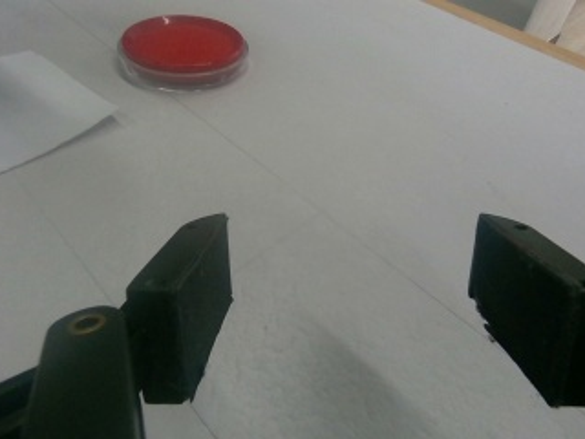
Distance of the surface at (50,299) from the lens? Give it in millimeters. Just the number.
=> 144
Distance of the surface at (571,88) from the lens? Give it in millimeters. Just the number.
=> 293
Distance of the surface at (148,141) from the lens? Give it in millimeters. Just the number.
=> 208
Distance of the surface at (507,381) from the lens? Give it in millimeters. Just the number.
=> 134
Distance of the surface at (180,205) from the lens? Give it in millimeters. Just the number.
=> 180
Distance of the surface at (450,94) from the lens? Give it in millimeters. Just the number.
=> 270
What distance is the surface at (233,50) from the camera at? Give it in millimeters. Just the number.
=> 253
